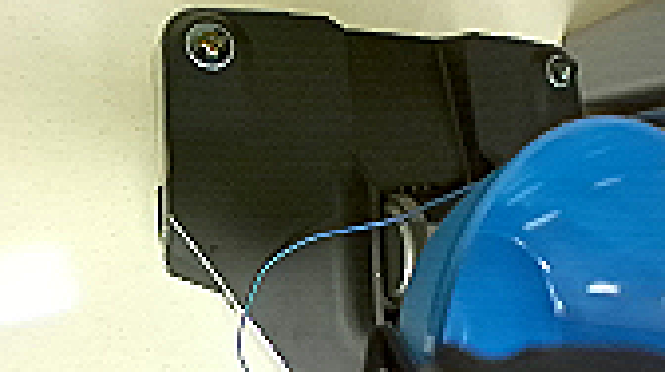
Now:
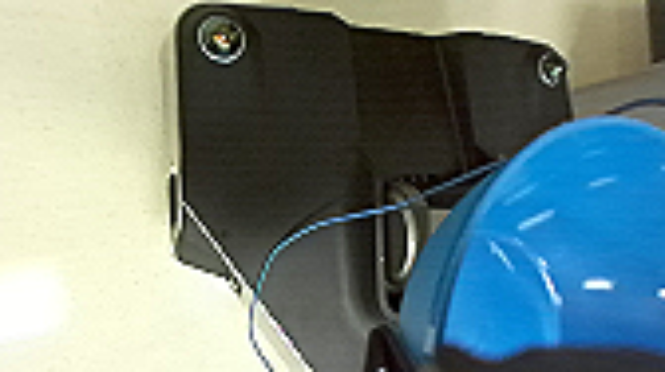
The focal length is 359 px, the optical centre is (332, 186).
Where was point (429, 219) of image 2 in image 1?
[426, 234]
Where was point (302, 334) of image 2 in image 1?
[295, 354]
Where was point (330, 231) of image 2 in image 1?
[322, 246]
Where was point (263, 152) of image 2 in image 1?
[253, 163]
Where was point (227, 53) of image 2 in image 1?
[215, 61]
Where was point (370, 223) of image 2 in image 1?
[365, 237]
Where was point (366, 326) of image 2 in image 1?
[362, 344]
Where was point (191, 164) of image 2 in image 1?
[179, 175]
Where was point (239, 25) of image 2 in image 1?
[227, 31]
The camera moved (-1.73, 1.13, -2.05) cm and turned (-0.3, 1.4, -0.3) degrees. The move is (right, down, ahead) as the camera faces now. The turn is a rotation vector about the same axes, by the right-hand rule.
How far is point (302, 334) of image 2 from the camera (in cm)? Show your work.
Match in image 1: (295, 354)
Lens distortion: small
Corrected for the turn = (295, 354) rotated by (0.3, -1.4, 0.3) degrees = (285, 352)
Disparity in y = 352 - 334 = 18 px
Pixels from centre = 352 - 186 = 166 px
Depth = (focal length * move down - pixels from centre * move ahead) / disparity = (359 * 1.13 - 166 * (-2.05)) / 18 = (405.67 - (-340.3)) / 18 = 745.97 / 18 = 41.4 cm
